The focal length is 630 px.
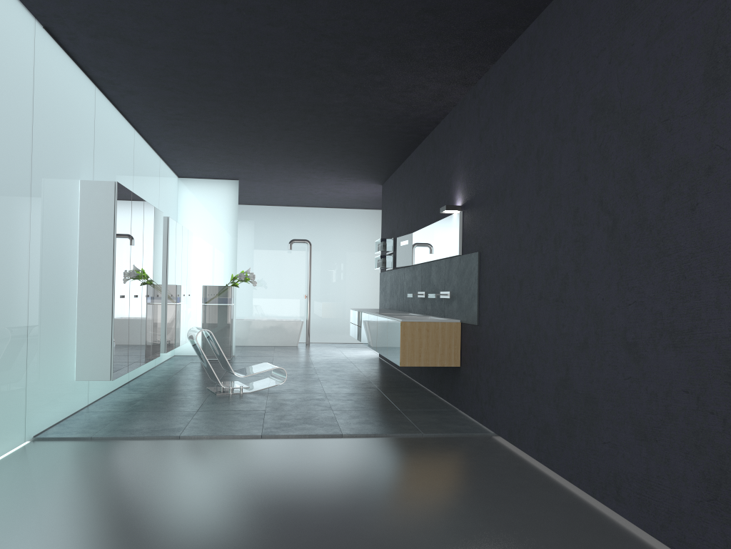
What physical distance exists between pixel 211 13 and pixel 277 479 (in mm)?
3952

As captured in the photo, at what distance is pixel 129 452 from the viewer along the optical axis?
542cm

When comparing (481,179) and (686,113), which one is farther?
(481,179)

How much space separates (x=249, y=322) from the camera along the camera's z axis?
53.2 feet

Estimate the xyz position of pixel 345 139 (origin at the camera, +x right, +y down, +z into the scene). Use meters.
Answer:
(-0.31, -2.33, 9.92)

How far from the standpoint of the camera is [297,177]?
1324 centimetres

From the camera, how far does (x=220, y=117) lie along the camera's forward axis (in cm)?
879

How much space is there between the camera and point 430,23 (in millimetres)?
5642

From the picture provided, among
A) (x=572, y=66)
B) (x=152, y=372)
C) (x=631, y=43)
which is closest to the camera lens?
(x=631, y=43)

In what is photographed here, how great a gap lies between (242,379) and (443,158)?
4.57 m

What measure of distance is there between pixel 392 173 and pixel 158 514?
957 cm

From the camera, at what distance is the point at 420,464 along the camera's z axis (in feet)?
17.1

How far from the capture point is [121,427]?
6.28 metres

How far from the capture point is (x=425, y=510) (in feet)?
13.4

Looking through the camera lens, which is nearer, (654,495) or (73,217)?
(654,495)

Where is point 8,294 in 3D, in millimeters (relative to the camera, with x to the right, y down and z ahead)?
(-2951, 48, 5238)

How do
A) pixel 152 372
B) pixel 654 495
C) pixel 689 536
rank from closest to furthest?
1. pixel 689 536
2. pixel 654 495
3. pixel 152 372

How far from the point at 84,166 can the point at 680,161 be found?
6.17 metres

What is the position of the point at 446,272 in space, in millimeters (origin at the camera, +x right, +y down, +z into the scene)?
(1057, -203, 8258)

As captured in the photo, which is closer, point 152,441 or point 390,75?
point 152,441

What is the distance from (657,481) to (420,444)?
2.58m

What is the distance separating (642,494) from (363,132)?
6.93 m

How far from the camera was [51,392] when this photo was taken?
6264 millimetres
